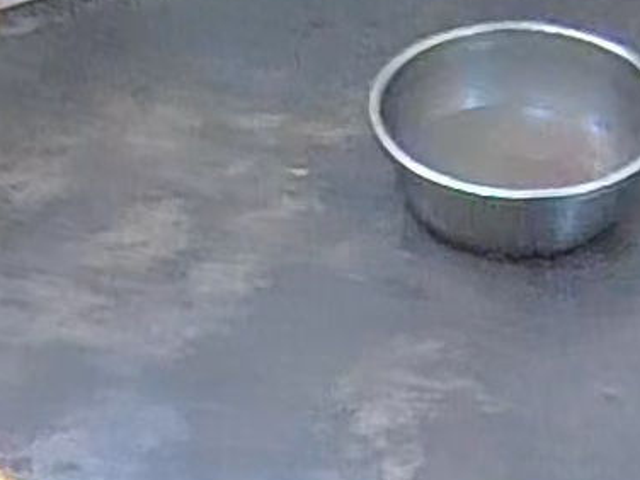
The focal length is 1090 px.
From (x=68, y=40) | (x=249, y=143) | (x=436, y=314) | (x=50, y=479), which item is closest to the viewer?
(x=50, y=479)

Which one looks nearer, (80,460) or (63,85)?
(80,460)

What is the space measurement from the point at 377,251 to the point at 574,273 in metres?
0.203

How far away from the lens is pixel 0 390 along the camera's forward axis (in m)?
1.045

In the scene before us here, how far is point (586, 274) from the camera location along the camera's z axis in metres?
1.094

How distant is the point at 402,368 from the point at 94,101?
0.589 metres

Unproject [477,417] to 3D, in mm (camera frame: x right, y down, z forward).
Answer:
(140, 158, 981)

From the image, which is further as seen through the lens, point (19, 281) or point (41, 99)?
point (41, 99)

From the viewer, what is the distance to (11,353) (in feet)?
3.555

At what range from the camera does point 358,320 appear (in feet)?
3.495

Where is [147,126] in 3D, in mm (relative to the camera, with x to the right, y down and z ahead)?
(-213, -139, 1340)

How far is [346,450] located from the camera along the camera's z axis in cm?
95.6

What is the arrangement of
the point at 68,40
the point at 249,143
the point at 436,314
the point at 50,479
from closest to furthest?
the point at 50,479 < the point at 436,314 < the point at 249,143 < the point at 68,40

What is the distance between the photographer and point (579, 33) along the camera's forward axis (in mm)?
1216

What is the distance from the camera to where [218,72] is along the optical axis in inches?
57.67

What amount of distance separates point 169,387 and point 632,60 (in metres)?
0.610

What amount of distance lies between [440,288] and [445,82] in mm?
266

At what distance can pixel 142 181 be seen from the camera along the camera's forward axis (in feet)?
4.153

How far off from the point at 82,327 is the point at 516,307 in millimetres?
432

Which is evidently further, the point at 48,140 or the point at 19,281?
the point at 48,140

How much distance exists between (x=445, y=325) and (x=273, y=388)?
0.585 ft

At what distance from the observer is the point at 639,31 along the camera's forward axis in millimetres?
1431

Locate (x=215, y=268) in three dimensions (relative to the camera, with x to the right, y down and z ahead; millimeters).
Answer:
(-110, 29, 1155)
